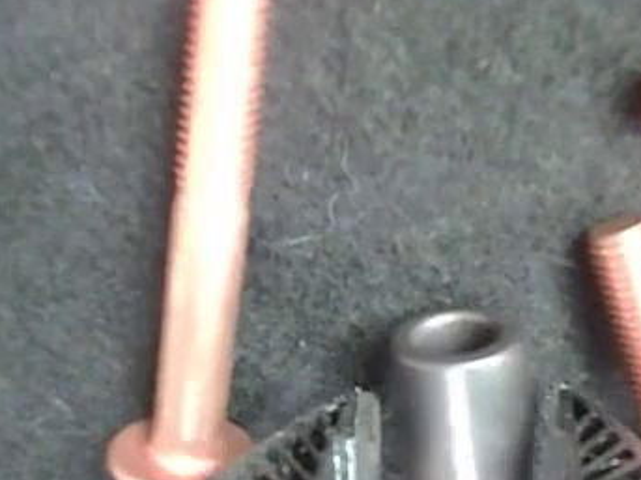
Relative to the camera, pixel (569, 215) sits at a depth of 12.9 cm.
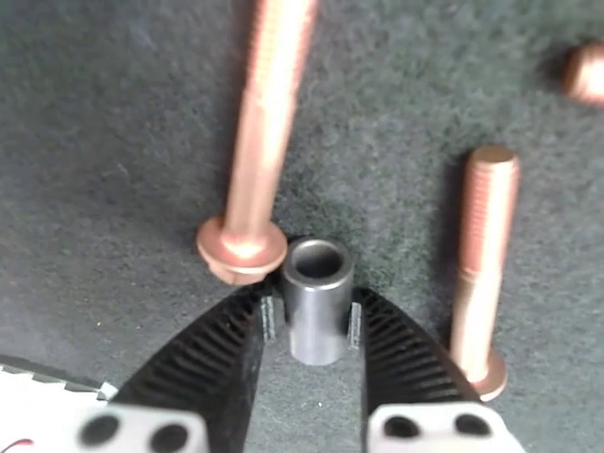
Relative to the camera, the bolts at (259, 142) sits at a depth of 9.3 cm.
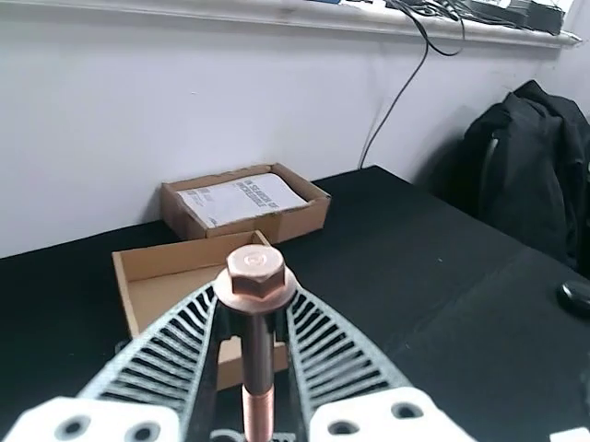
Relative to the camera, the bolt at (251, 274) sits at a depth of 10.2 cm.
